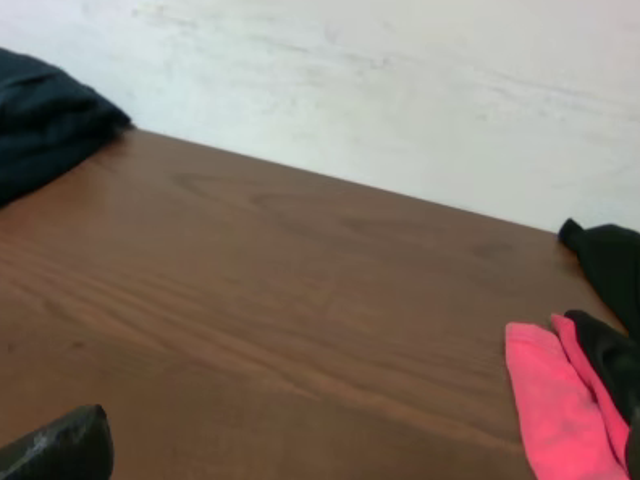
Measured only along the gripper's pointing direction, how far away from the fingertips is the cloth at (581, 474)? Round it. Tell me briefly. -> Looking down the gripper's axis, the fingertips are behind the cloth at (581, 474) by 15 centimetres.
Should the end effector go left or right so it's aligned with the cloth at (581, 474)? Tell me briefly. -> To grasp the cloth at (581, 474), the jaws have to slide right.
